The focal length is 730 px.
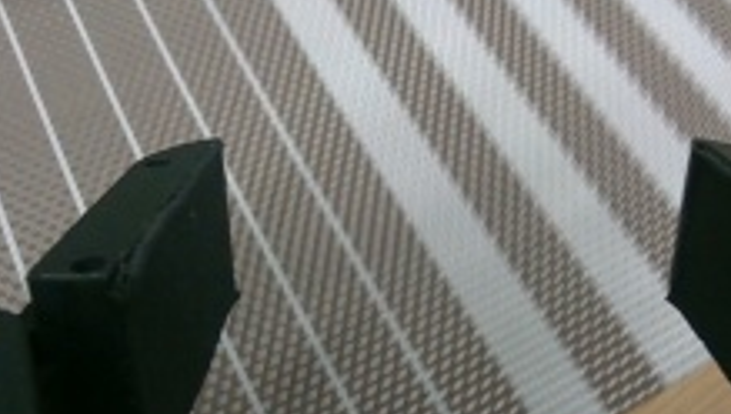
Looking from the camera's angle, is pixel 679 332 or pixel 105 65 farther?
pixel 105 65

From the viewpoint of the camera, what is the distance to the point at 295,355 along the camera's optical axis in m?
0.120

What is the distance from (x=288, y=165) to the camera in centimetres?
13.6

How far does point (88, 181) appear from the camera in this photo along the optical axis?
0.135 meters

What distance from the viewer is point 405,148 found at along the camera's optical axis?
138mm

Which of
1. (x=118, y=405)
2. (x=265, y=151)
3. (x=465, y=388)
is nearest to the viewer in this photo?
(x=118, y=405)

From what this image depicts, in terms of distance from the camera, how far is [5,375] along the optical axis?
66 millimetres

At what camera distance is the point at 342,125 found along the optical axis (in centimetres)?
14.1

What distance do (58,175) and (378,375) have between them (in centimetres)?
6.9

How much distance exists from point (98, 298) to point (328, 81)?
0.083 m

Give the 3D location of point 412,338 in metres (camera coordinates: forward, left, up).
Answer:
(0.121, -0.008, -0.022)

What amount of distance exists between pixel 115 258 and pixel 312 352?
52 millimetres

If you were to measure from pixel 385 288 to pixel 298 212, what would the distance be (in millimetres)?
21

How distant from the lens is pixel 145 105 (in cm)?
14.2

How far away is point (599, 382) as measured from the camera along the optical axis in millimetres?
118

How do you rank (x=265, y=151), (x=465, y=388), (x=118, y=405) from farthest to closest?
1. (x=265, y=151)
2. (x=465, y=388)
3. (x=118, y=405)

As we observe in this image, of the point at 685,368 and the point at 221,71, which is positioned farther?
the point at 221,71

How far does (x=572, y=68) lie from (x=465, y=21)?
0.025m

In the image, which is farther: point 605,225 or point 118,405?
point 605,225

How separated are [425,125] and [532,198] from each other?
0.025 m

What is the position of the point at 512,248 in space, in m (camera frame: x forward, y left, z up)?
(0.129, -0.027, -0.007)

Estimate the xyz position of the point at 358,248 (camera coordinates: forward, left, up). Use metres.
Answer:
(0.128, 0.001, -0.007)

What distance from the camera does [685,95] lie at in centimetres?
14.5
